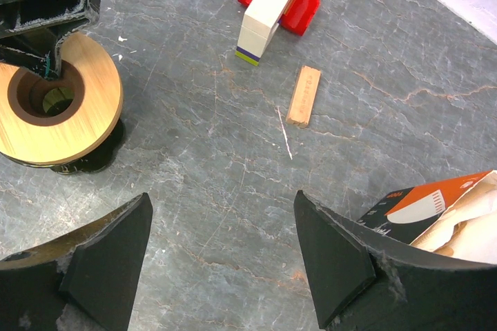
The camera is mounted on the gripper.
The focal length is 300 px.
### Left or right: where is the small wooden block at (307, 83) relative to the jaws?
Right

### What's the approach-axis offset to the small wooden block at (307, 83) from the fingertips? Give it in centimetres.
22.8 cm

